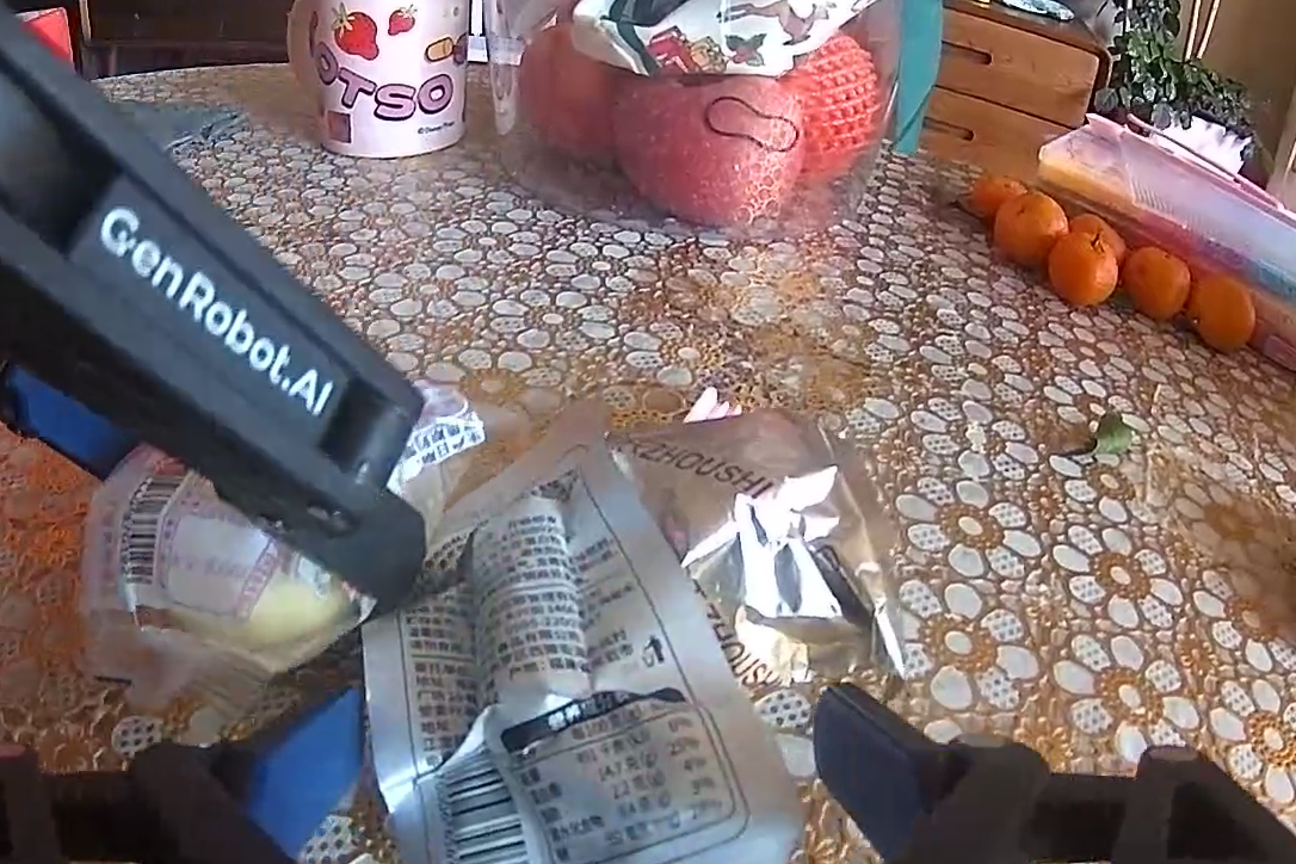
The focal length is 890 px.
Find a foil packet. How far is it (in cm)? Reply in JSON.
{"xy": [575, 764], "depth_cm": 13.3}
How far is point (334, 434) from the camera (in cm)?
9.7
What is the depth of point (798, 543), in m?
0.162
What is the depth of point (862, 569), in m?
0.162
